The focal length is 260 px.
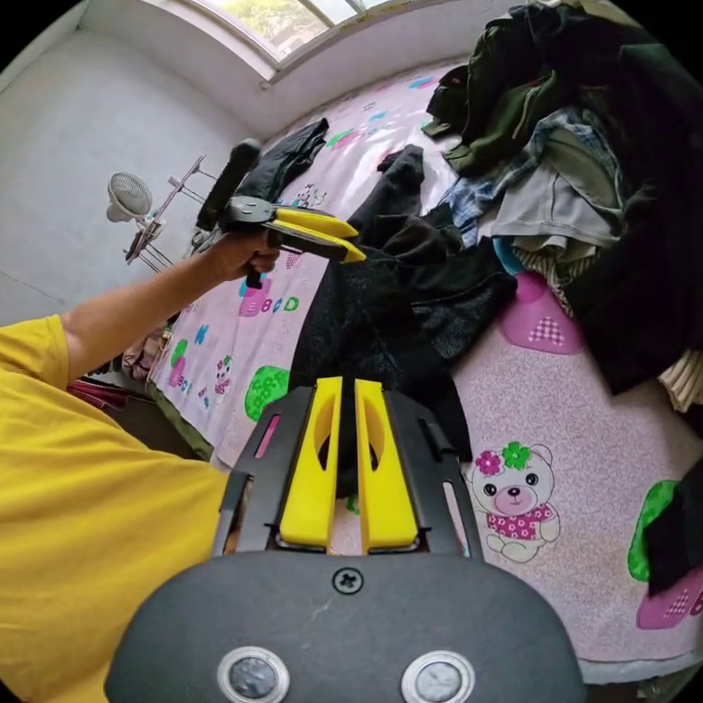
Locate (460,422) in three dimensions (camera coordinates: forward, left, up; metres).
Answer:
(0.309, -0.140, -0.088)

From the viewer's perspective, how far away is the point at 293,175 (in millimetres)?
1038

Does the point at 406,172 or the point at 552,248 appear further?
the point at 406,172

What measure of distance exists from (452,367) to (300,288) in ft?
1.342

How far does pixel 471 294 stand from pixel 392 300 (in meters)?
0.122

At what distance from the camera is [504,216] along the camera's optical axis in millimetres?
371

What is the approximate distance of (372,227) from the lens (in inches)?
20.75

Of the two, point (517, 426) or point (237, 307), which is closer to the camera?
point (517, 426)

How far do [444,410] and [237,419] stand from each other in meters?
0.477

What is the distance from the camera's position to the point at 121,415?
1466 millimetres

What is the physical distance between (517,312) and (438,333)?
125mm

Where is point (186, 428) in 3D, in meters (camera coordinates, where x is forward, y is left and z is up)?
(0.733, 0.545, -0.242)

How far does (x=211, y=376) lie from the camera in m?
0.743

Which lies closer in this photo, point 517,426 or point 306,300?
point 517,426

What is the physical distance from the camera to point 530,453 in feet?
0.877

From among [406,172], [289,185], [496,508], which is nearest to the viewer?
[496,508]

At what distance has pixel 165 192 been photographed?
1551mm

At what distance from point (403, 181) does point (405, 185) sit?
14 mm

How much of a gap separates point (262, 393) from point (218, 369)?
27.7 cm

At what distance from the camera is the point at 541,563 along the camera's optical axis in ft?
0.646

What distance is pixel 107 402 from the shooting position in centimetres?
139.7

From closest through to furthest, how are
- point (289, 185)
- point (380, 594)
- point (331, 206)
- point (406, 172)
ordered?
point (380, 594) → point (406, 172) → point (331, 206) → point (289, 185)

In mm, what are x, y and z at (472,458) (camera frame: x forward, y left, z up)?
(303, -161, -137)
